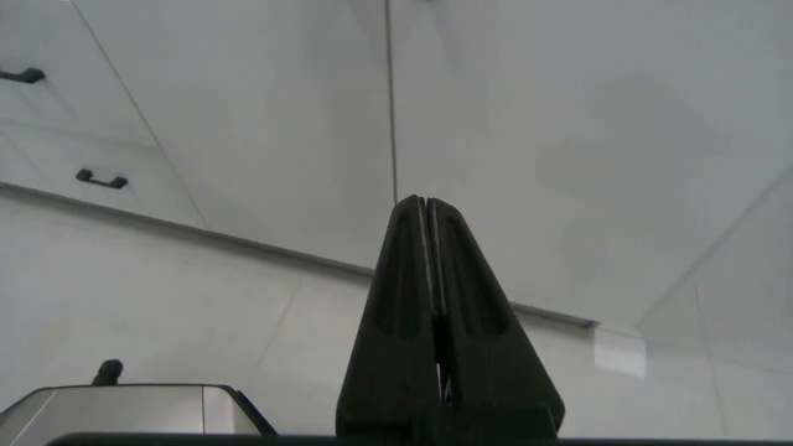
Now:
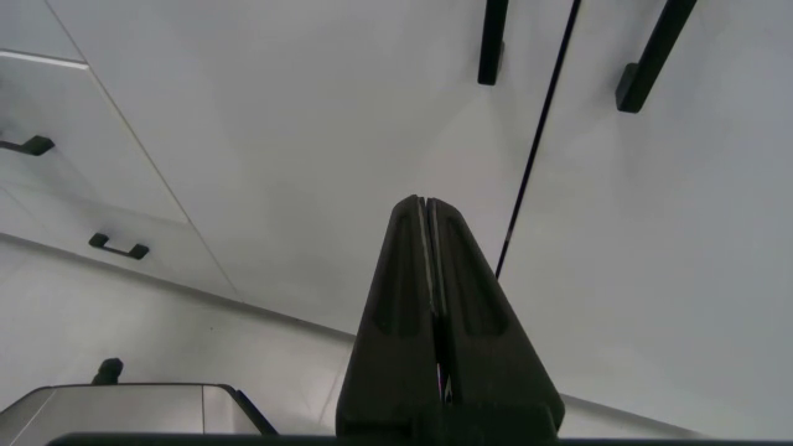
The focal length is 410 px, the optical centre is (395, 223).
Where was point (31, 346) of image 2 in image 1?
[25, 279]
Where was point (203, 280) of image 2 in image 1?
[176, 211]
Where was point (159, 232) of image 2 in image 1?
[135, 161]
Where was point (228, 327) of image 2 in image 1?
[201, 260]
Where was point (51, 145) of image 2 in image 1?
[42, 76]
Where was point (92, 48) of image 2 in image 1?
out of view
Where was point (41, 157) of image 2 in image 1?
[33, 86]
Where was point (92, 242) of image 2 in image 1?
[78, 176]
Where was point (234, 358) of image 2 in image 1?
[205, 284]
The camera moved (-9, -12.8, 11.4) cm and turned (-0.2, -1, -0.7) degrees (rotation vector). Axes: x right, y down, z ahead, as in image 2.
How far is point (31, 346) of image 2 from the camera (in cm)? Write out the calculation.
Same point in image 1: (25, 279)
Lens distortion: small
With the camera's turn undone = (25, 279) rotated by (0.2, 1, 0.7) degrees = (37, 272)
Parallax in y = 272 - 346 = -74 px
Pixels from centre = 272 - 223 = 49 px
Depth = (focal length * move down - pixels from centre * move ahead) / parallax = (410 * (-12.8) - 49 * 11.4) / (-74) = (-5248 - 558.6) / (-74) = -5806.6 / (-74) = 78.5 cm
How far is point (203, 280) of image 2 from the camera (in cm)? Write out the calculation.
Same point in image 1: (176, 211)
Lens distortion: small
With the camera's turn undone = (176, 211) rotated by (0.2, 1, 0.7) degrees = (185, 207)
Parallax in y = 207 - 280 = -73 px
Pixels from centre = 207 - 223 = -16 px
Depth = (focal length * move down - pixels from centre * move ahead) / parallax = (410 * (-12.8) - (-16) * 11.4) / (-73) = (-5248 - (-182.4)) / (-73) = -5065.6 / (-73) = 69.4 cm
